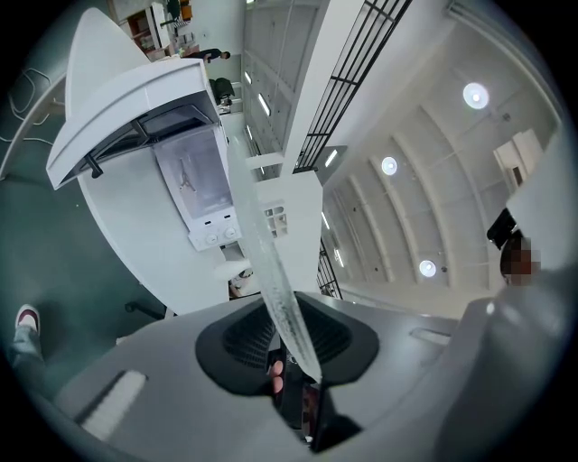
1. How far from the camera would you say the spot at pixel <219, 198> is? [centimeters] Number only.
46
2. For this image, is the microwave at pixel <195, 180> less than 20 centimeters away from the camera?
no
3. is the spot at pixel <312, 183> further away than 780 centimeters from cam
no
